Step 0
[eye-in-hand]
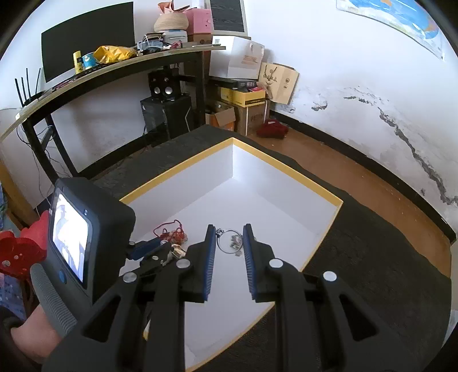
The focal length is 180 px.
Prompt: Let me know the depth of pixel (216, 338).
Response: 185 mm.

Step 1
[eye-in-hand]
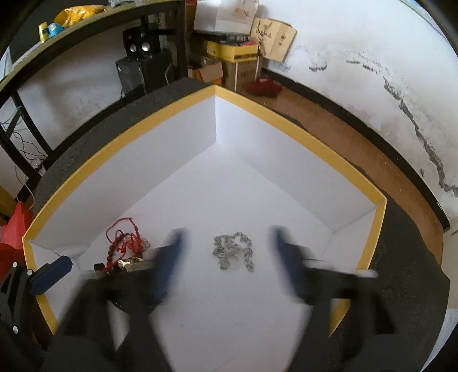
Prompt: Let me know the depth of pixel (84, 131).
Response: 880 mm.

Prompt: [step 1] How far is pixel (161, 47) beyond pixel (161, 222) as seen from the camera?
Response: 519 mm.

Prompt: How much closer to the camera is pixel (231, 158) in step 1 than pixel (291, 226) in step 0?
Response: 52 mm.

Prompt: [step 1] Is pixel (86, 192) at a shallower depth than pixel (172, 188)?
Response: Yes.

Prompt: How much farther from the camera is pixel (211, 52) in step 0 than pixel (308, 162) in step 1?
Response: 849 mm.

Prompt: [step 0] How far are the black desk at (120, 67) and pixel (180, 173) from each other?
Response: 578 mm.

